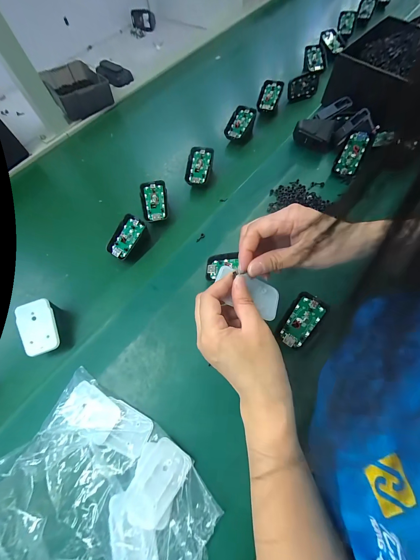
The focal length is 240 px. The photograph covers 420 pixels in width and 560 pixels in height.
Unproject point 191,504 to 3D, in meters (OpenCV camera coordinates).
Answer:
(-0.019, 0.230, 0.241)

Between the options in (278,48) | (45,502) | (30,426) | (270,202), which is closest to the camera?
(45,502)

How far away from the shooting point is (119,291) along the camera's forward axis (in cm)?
35.6

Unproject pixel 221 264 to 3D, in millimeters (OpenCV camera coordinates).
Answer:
(17, -23, 341)

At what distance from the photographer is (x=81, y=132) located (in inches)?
20.54

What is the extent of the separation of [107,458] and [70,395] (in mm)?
84

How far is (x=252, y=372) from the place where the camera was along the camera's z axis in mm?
187

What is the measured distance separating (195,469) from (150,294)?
0.714ft

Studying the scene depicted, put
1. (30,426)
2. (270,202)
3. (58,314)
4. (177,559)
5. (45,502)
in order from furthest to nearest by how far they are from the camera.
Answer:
(270,202) → (58,314) → (30,426) → (45,502) → (177,559)

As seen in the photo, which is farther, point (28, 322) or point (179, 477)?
point (28, 322)

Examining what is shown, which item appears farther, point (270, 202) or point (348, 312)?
point (270, 202)

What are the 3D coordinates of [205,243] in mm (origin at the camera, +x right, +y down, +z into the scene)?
(-8, -59, 383)

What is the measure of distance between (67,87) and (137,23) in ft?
1.13

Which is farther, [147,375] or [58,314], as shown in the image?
[58,314]

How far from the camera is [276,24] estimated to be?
80.0 cm

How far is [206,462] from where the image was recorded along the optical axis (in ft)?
0.84

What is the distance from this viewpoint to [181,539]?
0.755ft

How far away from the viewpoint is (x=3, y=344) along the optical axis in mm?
369

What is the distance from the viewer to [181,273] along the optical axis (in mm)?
368

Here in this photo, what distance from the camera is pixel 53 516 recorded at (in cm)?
24.3

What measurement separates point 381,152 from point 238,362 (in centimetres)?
46.1

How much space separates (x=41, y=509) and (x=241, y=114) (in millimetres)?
653

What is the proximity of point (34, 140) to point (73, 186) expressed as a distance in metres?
0.11
